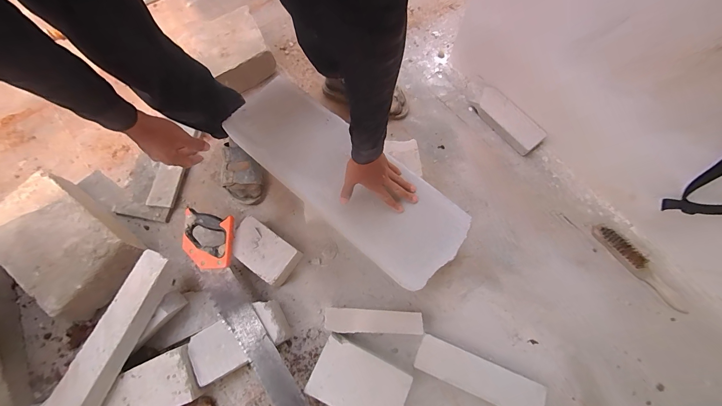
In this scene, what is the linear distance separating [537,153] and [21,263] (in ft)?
4.250

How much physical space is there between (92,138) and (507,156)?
1217 mm

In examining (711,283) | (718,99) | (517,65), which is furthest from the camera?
(517,65)

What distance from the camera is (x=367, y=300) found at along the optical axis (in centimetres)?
74.9

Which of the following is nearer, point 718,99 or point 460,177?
point 718,99

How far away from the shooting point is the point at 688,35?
534mm

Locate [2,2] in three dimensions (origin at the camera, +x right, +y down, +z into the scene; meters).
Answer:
(-0.356, -0.199, 0.304)

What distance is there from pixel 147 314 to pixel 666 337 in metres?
1.139

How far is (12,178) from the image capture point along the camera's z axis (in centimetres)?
87.9

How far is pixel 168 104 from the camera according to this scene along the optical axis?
2.246ft

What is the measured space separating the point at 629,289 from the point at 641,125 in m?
0.384

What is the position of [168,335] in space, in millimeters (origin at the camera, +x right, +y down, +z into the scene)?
(-427, 294, 677)

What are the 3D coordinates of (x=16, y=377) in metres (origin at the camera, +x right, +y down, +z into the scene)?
(-0.772, 0.391, 0.684)

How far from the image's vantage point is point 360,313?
0.668 meters

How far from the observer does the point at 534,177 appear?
83.9 cm

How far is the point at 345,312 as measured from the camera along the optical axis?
0.672m

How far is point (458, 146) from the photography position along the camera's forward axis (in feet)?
2.864

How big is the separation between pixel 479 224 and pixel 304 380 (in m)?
0.574

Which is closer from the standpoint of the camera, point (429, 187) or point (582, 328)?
point (429, 187)

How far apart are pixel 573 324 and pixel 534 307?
9.2 cm

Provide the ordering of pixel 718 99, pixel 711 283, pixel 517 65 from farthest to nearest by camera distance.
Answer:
pixel 517 65 → pixel 711 283 → pixel 718 99

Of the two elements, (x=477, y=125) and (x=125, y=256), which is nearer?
(x=125, y=256)

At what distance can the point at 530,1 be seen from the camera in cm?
89.7
